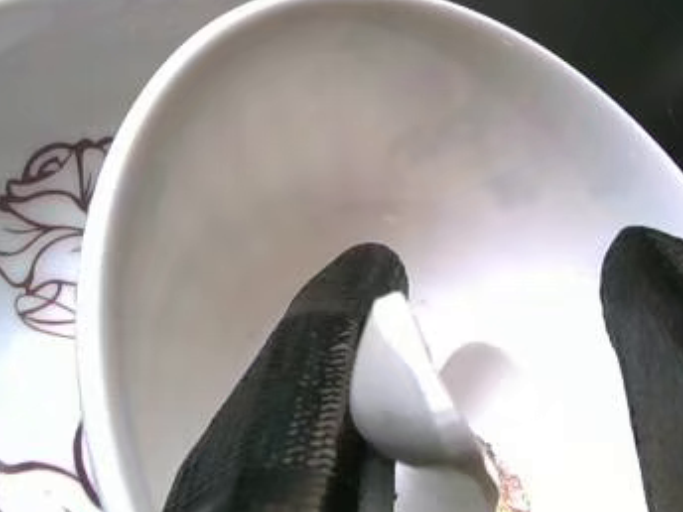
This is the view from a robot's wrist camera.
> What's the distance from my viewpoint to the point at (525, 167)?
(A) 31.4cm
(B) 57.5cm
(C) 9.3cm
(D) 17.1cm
D
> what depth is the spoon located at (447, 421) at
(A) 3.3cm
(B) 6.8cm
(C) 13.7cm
B
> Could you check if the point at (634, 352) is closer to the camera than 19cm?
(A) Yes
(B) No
A
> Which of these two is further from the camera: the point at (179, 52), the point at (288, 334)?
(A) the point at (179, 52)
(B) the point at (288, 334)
A
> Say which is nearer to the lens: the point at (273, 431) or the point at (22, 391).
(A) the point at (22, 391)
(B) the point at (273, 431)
B
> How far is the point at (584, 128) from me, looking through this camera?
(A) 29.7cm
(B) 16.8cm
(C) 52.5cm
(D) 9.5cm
B
